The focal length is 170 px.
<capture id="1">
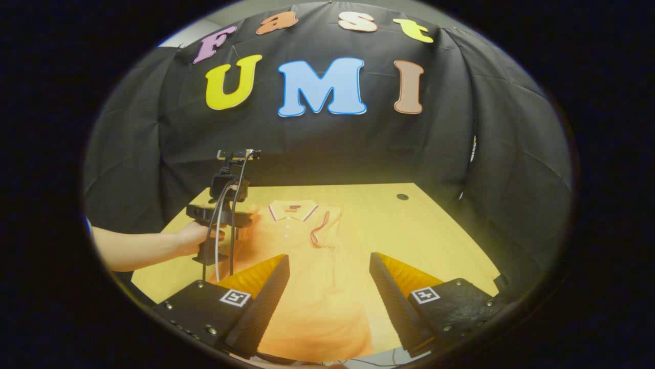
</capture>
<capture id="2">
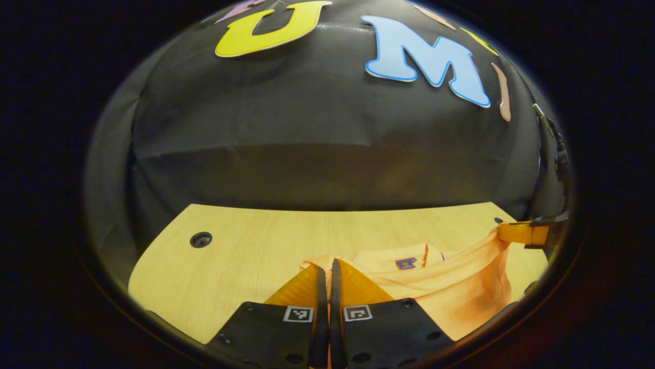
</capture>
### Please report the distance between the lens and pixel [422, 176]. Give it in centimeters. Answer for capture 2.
Pixel [422, 176] sits about 38.7 cm away.

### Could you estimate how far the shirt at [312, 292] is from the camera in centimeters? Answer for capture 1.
Somewhere near 28.2 cm.

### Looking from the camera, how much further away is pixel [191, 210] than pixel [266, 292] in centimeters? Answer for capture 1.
It's 15.0 cm farther away.

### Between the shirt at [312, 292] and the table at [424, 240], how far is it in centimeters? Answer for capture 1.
That's roughly 36.5 cm.

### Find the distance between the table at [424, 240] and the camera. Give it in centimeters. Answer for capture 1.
Depth: 41.8 cm.

